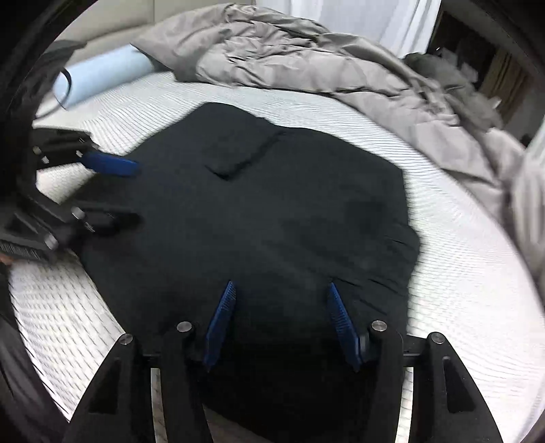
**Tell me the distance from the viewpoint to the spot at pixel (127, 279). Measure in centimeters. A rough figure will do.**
Approximately 11 cm.

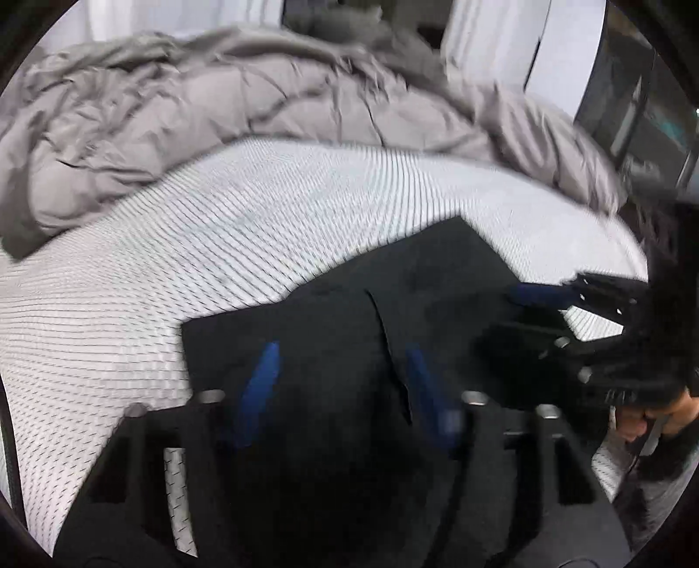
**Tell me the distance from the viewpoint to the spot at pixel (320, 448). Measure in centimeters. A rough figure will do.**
Approximately 14 cm.

